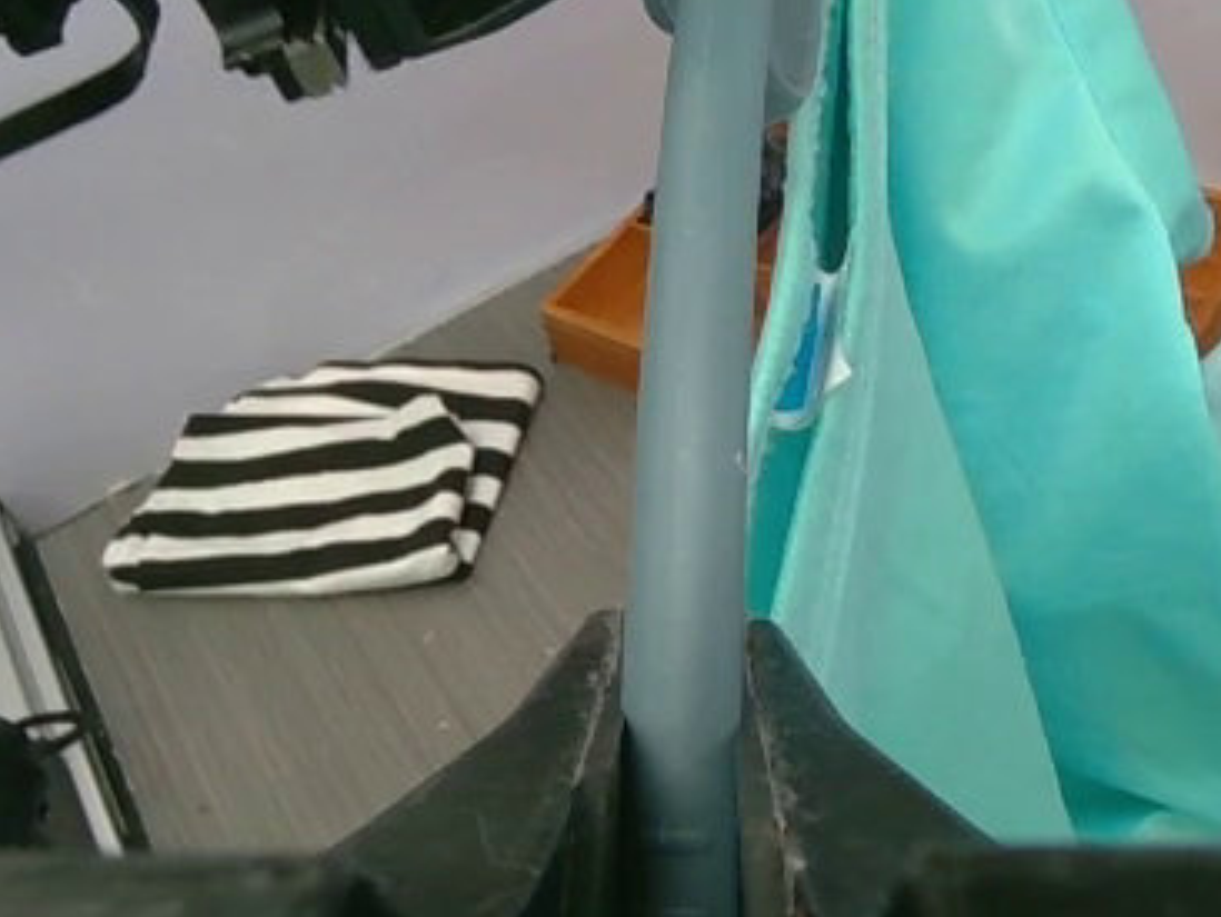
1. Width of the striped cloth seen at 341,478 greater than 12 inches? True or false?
False.
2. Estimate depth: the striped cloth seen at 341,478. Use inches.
30.0
